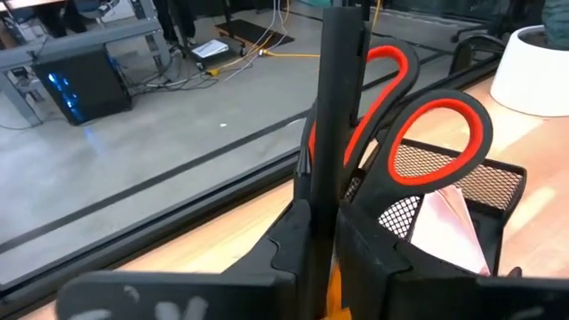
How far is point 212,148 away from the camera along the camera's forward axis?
72.46 inches

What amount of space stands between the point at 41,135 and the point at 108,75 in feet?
2.280

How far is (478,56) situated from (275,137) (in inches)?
57.41

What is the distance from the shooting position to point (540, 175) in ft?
0.879

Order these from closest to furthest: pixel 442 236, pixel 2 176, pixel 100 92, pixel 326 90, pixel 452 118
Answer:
pixel 326 90
pixel 442 236
pixel 452 118
pixel 2 176
pixel 100 92

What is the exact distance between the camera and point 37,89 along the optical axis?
2.308m

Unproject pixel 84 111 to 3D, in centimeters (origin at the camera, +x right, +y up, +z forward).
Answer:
(-159.3, 40.4, 224.7)

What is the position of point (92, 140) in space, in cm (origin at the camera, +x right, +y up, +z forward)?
(-140.8, 16.5, 206.9)

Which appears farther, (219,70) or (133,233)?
(219,70)

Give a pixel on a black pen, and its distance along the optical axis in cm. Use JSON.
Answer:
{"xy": [334, 107], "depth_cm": 8.5}

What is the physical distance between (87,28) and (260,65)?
4.776 feet

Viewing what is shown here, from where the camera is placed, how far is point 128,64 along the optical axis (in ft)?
8.859

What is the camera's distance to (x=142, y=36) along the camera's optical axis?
7.858 feet

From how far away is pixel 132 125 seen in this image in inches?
85.42

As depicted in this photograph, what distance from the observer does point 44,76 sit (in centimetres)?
202.1

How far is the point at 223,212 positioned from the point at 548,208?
280 mm

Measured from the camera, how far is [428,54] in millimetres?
2516
